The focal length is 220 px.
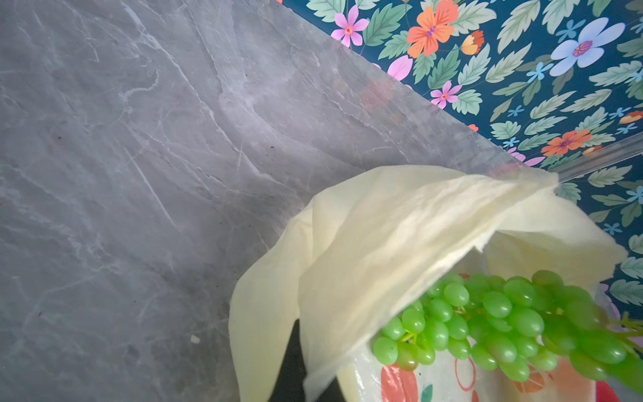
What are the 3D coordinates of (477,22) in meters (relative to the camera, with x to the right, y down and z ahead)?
(0.267, -0.269, 0.362)

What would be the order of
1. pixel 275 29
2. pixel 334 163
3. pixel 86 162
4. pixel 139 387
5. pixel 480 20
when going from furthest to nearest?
pixel 480 20 > pixel 275 29 > pixel 334 163 > pixel 86 162 > pixel 139 387

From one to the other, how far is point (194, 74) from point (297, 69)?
127 millimetres

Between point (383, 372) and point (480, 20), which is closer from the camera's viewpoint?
point (383, 372)

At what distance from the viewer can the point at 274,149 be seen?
0.713 ft

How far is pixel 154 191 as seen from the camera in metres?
0.156

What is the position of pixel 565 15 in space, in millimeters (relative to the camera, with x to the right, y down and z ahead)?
(394, -269, 349)

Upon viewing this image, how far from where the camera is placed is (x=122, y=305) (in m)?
0.126

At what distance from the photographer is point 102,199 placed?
0.141m

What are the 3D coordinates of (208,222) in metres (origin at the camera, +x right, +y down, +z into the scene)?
(-0.075, 0.015, 0.164)

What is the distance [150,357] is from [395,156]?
1.017 ft

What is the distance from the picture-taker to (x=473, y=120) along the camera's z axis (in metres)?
0.520

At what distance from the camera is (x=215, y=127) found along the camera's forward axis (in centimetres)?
19.8

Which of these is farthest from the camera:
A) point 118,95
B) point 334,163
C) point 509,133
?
point 509,133

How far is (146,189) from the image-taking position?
6.07 inches

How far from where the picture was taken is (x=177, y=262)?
146 millimetres

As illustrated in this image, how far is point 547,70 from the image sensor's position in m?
0.418

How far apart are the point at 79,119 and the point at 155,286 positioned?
0.119 meters

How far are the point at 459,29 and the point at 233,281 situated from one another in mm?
488

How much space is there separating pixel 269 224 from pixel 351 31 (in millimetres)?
364

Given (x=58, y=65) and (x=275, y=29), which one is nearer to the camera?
(x=58, y=65)

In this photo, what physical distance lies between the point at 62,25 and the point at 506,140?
78.3cm

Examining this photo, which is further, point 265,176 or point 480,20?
point 480,20
